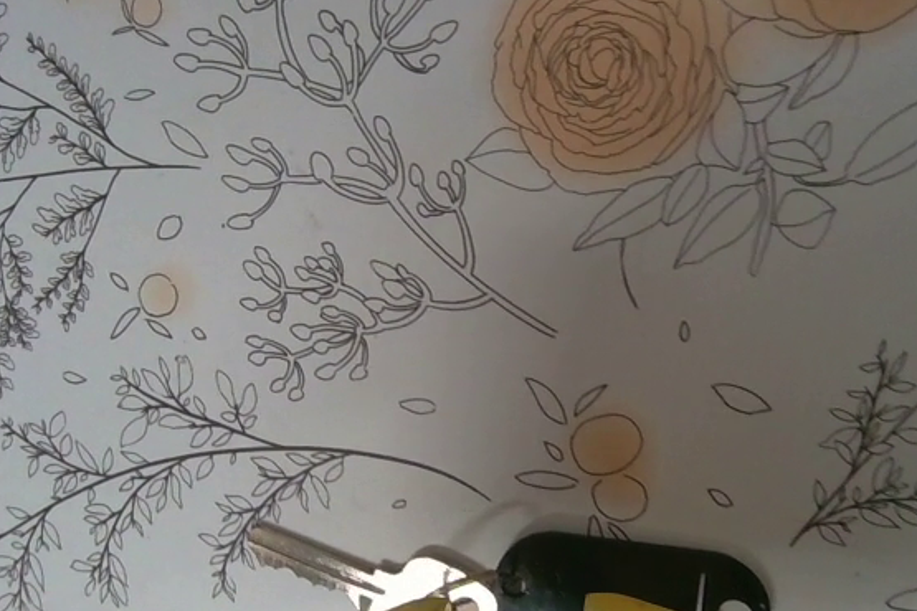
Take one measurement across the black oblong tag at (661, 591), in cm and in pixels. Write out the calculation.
Physical size ≈ 4.8 cm
Opposite edges: (496, 591), (765, 591)
Size in pixels = 765 − 496 = 269 px
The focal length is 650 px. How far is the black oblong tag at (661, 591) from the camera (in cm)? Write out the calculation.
Distance from the camera = focal length × physical size ÷ size in pixels = 650 × 4.8 ÷ 269 = 11.6 cm
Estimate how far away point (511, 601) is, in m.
0.122
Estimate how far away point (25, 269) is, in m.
0.135
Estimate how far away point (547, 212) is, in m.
0.112
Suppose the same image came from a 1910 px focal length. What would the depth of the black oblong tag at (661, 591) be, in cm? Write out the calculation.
Distance from the camera = focal length × physical size ÷ size in pixels = 1910 × 4.8 ÷ 269 = 34.1 cm
